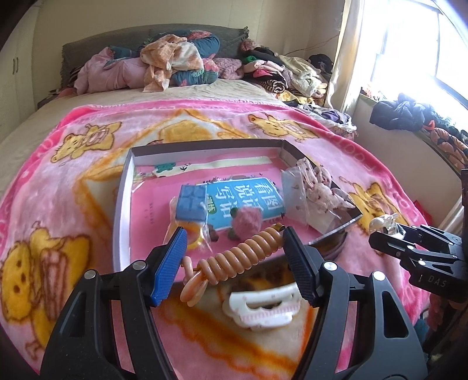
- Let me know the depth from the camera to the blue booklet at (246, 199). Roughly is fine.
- Approx. 0.25m
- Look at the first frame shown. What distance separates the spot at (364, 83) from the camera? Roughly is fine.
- Approx. 1.25m
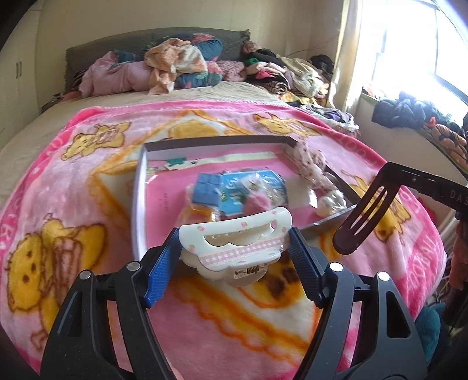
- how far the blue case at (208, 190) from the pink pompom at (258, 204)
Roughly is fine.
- Approx. 0.06m
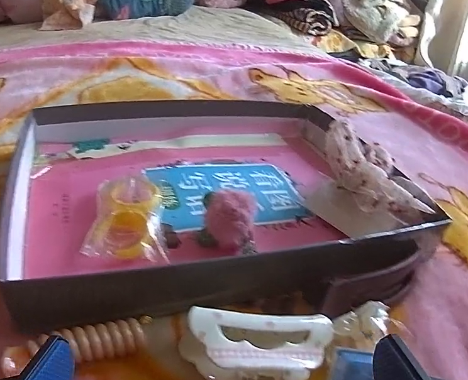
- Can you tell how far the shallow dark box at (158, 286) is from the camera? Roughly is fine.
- Approx. 0.18m
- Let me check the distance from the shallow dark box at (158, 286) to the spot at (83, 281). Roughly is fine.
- Approx. 0.04m
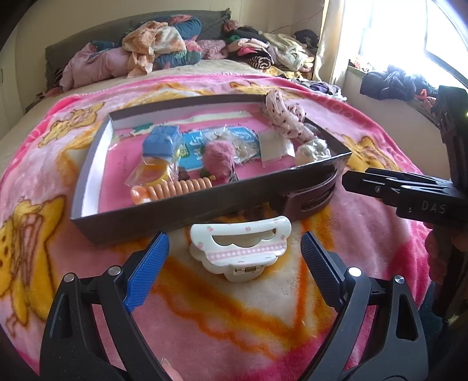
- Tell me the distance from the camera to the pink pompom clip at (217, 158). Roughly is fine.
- Approx. 0.17m
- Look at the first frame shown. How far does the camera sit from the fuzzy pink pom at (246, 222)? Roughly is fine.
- Approx. 0.18m
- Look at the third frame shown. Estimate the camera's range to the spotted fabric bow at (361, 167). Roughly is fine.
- Approx. 0.27m
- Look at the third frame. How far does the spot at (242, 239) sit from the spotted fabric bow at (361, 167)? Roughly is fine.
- Approx. 0.11m
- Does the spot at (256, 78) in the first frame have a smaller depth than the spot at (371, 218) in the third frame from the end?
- No
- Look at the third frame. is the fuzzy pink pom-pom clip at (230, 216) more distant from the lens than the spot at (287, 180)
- No
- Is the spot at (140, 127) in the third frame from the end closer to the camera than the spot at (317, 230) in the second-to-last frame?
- No
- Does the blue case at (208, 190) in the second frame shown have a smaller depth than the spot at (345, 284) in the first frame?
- No
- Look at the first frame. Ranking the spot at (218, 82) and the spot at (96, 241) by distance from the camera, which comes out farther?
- The spot at (218, 82)
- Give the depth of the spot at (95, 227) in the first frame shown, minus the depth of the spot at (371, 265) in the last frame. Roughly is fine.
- 0.05m
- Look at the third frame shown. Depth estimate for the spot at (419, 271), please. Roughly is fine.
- Approx. 0.26m
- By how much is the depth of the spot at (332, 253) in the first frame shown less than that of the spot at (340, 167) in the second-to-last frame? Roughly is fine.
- 0.12m
